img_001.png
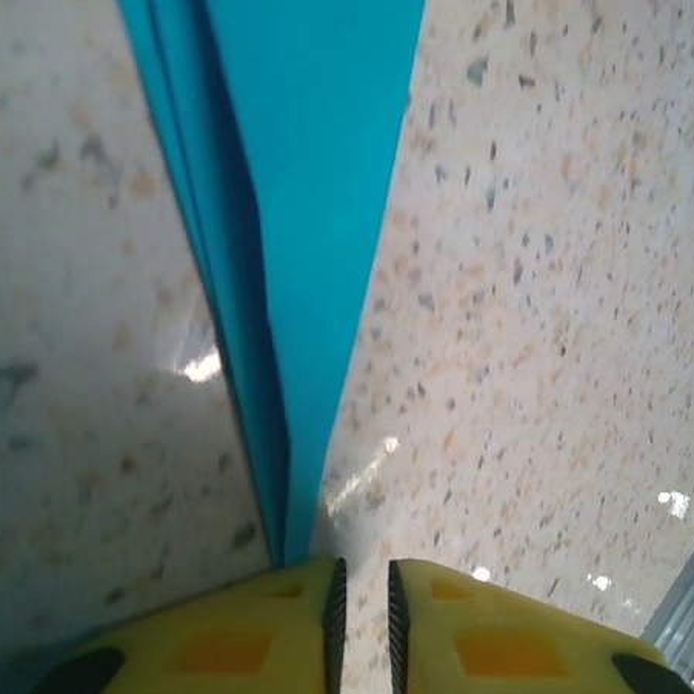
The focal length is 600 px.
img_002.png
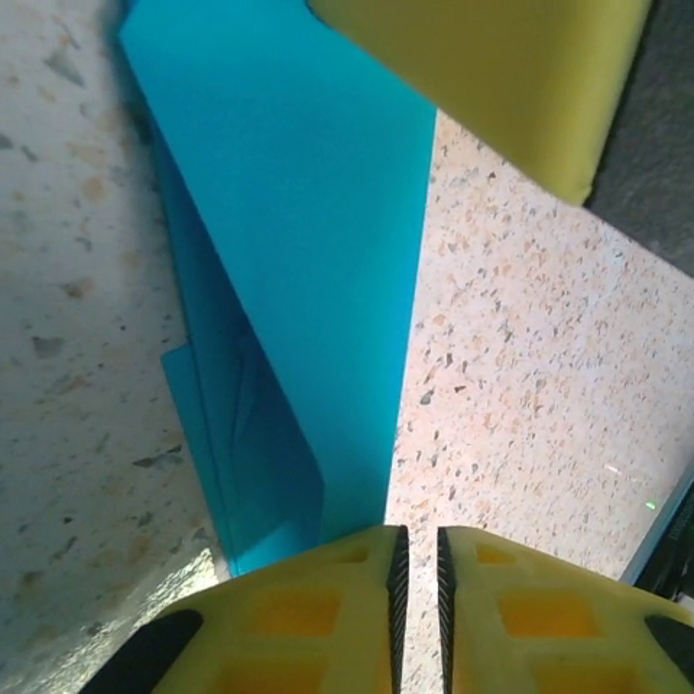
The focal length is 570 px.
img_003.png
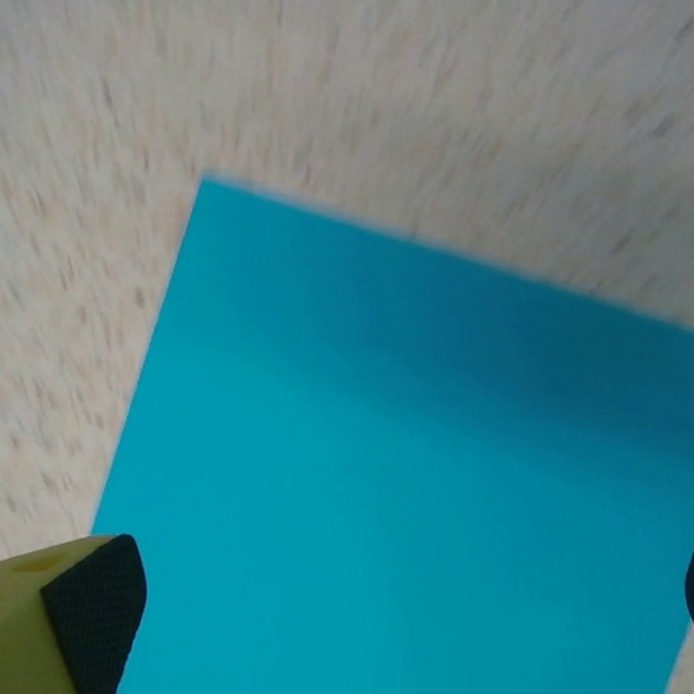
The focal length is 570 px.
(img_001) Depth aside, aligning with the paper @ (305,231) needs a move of one centimetre to the left and six centimetres up.
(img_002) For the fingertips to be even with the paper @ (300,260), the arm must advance one centimetre.
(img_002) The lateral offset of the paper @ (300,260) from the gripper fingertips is two centimetres to the left.
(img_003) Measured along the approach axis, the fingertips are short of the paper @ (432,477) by eight centimetres.
